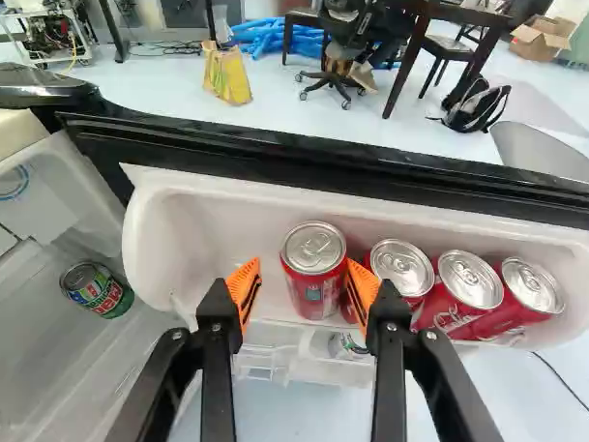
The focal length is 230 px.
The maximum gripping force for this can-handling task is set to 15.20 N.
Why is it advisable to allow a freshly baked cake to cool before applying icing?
Icing tends to melt and slide off a cake that is still warm.

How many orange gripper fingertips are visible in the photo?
Two orange fingertips.

Quick sanity check: the surface at (38,177) more than 0.1 m out from the camera?
yep

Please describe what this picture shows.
A gripper with orange fingertips reaches toward beverage cans in the door shelf of an open refrigerator, with a cluttered room in the background.

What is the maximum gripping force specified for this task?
The maximum gripping force is set to 15.20 N.

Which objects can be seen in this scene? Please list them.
Gripper, beverage cans, refrigerator door shelf, chairs, table, backpack, cardboard box, yellow bag.

Determine whether the surface at (138,67) is positioned at a distance of less than 1.2 m from the camera.
nope

Which one is less deep in the scene, the green can at pixel (99,290) or the red can at pixel (315,278)?
the red can

